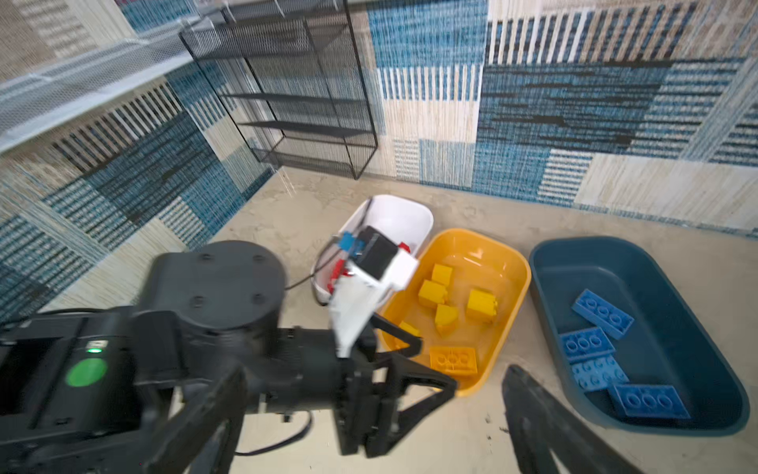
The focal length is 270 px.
> Euclidean distance, fingertips → the yellow container at pixel (524, 281) (cm)?
39.2 cm.
